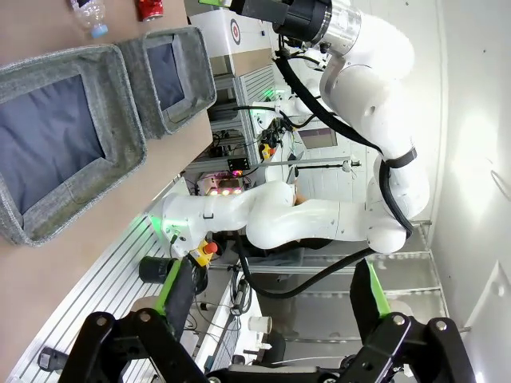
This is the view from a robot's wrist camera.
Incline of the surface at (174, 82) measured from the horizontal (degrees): 2
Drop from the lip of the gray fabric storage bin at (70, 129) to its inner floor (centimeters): 7.5
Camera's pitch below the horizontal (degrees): 16
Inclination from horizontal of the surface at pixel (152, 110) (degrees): 83
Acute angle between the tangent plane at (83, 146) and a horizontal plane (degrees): 2
